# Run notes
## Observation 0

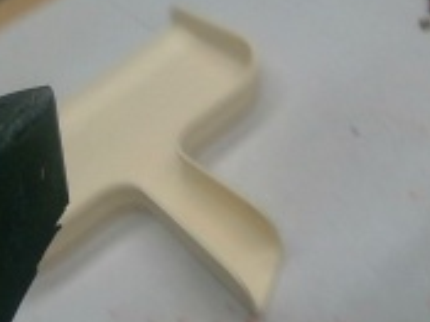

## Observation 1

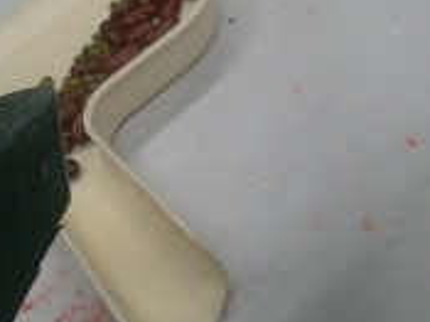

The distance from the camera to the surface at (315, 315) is 5.4 in.
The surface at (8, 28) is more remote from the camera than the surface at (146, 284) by 3.3 in.
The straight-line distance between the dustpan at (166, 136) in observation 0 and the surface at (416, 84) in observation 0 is 5.0 in.
